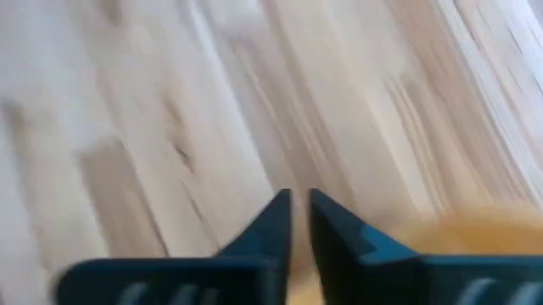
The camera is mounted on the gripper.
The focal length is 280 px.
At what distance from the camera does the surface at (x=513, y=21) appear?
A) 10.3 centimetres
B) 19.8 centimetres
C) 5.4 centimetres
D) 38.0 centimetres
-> B
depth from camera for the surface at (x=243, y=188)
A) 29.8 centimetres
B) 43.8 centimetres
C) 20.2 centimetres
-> C
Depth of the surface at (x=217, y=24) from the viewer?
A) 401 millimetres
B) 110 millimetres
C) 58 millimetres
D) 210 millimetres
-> D
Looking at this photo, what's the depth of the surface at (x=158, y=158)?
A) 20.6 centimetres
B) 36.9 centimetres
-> A
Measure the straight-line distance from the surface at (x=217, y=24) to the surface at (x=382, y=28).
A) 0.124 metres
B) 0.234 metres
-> A
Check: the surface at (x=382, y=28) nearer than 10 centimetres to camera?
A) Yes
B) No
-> B
